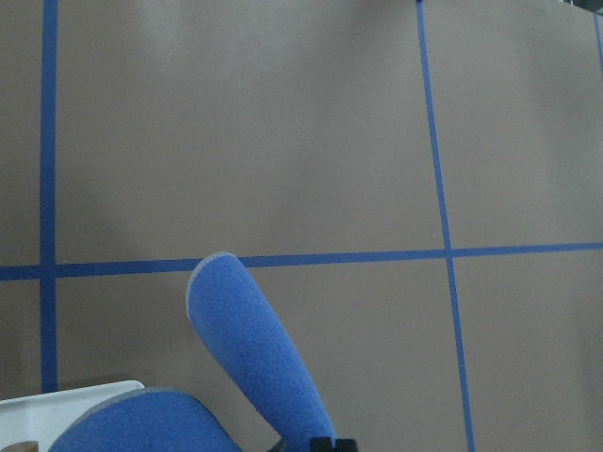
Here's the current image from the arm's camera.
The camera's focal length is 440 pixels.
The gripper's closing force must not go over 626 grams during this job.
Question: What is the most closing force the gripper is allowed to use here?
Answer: 626 grams.

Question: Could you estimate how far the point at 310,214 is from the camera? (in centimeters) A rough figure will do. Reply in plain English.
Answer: The point at 310,214 is at a depth of 43 centimetres.

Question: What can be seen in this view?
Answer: There is a grey-brown surface with blue lines, rounded blue shapes near the bottom, and a white object with a rounded corner at the lower left.

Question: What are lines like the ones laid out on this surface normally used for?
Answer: They are normally used to mark out areas or positions.

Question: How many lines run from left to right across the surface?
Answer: Just one.

